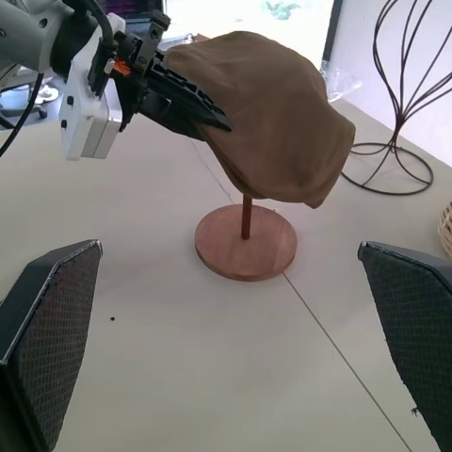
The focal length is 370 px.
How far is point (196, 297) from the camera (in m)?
0.461
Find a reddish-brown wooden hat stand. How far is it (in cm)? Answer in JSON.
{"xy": [246, 242], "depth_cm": 51.7}
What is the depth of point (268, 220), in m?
0.549
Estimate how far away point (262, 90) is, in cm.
32.8
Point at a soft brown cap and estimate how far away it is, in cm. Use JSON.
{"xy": [283, 153], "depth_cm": 34.3}
